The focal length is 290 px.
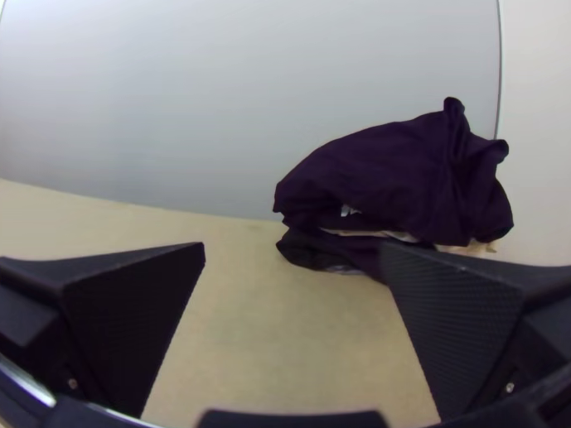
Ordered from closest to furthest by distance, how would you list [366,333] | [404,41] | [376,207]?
1. [366,333]
2. [376,207]
3. [404,41]

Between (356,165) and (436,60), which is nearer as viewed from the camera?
(356,165)

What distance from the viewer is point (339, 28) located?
0.54 meters

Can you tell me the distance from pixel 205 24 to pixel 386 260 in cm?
68.4

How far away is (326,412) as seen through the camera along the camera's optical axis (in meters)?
0.18

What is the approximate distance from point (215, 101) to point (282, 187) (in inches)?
13.74

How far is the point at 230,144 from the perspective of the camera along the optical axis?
64.3 centimetres

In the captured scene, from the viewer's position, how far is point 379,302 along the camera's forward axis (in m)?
0.33

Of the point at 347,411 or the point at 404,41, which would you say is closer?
the point at 347,411

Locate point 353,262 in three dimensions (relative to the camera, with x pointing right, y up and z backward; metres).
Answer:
(0.094, -0.069, -0.386)

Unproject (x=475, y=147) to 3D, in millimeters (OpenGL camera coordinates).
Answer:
(221, 71, -271)

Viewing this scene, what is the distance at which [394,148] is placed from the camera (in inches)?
13.79

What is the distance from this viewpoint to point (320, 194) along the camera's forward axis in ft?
1.18

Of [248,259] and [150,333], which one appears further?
[248,259]

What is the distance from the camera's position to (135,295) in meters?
0.07

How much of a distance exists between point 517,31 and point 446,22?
246 millimetres

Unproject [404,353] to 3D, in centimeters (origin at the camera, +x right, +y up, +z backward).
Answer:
(11.6, -14.4, -24.4)

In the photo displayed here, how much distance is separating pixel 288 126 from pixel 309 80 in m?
0.12

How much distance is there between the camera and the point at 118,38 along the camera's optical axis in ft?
1.83

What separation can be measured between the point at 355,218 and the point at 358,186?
47 mm

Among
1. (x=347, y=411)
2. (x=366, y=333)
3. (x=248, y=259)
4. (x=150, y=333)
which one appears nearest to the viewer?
(x=150, y=333)

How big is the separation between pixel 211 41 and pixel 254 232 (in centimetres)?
45.2

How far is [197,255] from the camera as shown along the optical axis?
102 mm
